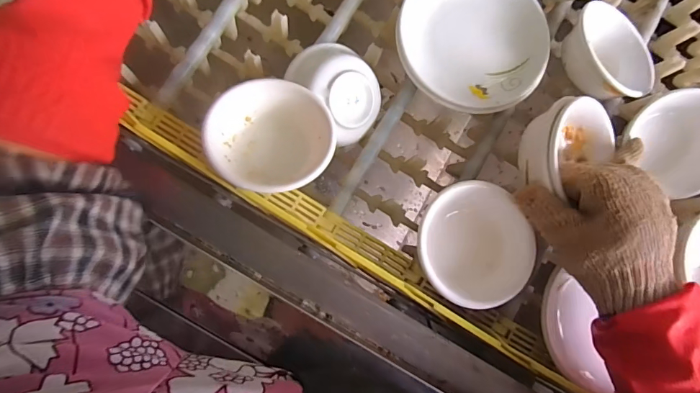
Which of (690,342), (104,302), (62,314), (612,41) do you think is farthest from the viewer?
(612,41)

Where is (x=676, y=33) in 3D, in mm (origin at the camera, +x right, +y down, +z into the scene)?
(432, -216, 529)

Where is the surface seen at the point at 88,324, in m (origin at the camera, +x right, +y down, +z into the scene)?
(-0.132, 0.065, 0.202)

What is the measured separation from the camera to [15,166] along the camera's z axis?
9.26 inches

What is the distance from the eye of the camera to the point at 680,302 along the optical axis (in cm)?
31.0

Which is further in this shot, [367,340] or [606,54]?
[606,54]

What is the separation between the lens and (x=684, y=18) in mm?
527

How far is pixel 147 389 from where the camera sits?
7.26 inches

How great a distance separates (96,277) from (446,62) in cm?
36.8

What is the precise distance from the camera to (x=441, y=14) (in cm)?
42.7

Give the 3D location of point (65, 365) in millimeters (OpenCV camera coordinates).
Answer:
(-130, 77, 183)

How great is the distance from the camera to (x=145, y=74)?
0.462 m

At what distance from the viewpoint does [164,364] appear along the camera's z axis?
0.206 m

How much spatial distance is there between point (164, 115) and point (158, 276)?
0.530 feet

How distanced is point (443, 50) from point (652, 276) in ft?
0.926

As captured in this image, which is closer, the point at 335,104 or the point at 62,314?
the point at 62,314

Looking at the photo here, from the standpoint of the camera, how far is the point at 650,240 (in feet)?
1.048

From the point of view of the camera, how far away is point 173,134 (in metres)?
0.391

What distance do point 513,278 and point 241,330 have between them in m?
0.262

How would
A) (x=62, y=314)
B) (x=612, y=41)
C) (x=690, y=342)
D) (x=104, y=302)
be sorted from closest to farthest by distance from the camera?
(x=62, y=314) < (x=104, y=302) < (x=690, y=342) < (x=612, y=41)

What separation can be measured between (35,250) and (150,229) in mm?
128

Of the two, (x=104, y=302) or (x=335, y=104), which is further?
(x=335, y=104)

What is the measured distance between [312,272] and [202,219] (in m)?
0.115
